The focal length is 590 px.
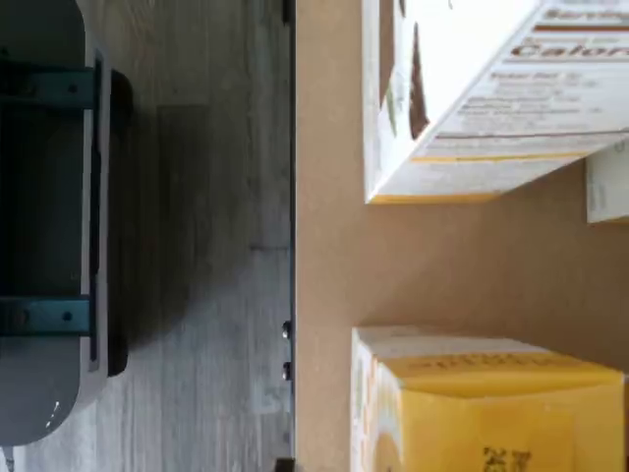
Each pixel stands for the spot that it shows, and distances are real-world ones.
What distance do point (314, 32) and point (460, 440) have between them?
0.631ft

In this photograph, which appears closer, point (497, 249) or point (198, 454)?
point (497, 249)

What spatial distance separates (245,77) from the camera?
982 millimetres

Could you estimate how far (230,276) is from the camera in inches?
37.76

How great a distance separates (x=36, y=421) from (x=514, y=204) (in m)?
0.56

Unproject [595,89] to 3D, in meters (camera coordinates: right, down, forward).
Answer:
(0.046, -0.027, 0.101)

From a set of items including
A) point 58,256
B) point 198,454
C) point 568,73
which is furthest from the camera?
point 198,454

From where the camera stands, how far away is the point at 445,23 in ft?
0.34

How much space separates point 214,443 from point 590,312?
798 mm

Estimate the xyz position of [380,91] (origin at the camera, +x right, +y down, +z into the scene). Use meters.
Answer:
(0.018, -0.047, 0.182)

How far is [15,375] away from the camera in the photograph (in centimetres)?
62.0

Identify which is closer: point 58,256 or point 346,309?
point 346,309

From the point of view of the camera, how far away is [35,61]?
603mm

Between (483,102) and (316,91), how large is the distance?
0.15 meters

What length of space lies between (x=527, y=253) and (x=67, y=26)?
22.95 inches

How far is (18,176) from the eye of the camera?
63.4cm

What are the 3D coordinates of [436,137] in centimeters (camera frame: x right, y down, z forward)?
(2.5, -2.4, 13.2)

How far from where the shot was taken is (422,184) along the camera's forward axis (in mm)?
199

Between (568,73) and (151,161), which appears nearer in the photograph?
(568,73)

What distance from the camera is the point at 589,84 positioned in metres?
0.10

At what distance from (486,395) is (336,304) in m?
0.14

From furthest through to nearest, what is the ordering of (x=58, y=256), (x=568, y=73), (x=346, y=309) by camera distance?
1. (x=58, y=256)
2. (x=346, y=309)
3. (x=568, y=73)

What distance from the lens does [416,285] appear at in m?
0.25
